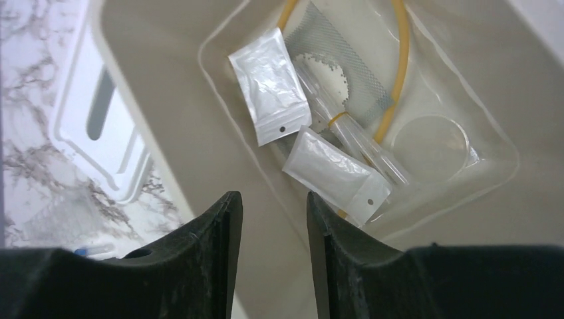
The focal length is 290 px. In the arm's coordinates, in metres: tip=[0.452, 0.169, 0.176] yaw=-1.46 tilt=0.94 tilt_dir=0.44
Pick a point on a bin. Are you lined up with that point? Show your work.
Bin: at (153, 133)
Going straight down, the gripper lands at: (332, 181)
Error right in the image ≈ -0.098 m
Error up in the image ≈ 0.039 m
Image right, in the arm's axes = (cos(yaw), sin(yaw)) = (cos(-1.46), sin(-1.46)) = (0.111, -0.994)
Image up, in the arm's axes = (-sin(yaw), cos(yaw)) = (0.994, 0.111)
Move = error right · image right + error up · image up = -0.098 · (0.111, -0.994) + 0.039 · (0.994, 0.111) = (0.028, 0.102) m
New position = tip + move = (0.452, 0.169) + (0.028, 0.102) = (0.480, 0.271) m
Length of the move = √(0.028² + 0.102²) = 0.106 m
Lined up (within 0.02 m)? 0.106 ≥ 0.02, so no
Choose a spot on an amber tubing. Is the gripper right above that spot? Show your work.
Amber tubing: at (402, 66)
Going straight down, the gripper lands at: (332, 181)
Error right in the image ≈ 0.058 m
Error up in the image ≈ 0.096 m
Image right, in the arm's axes = (cos(yaw), sin(yaw)) = (cos(-1.46), sin(-1.46)) = (0.111, -0.994)
Image up, in the arm's axes = (-sin(yaw), cos(yaw)) = (0.994, 0.111)
Move = error right · image right + error up · image up = 0.058 · (0.111, -0.994) + 0.096 · (0.994, 0.111) = (0.102, -0.047) m
New position = tip + move = (0.452, 0.169) + (0.102, -0.047) = (0.554, 0.122) m
Length of the move = √(0.102² + (-0.047)²) = 0.112 m
Lined up (within 0.02 m)? 0.112 ≥ 0.02, so no
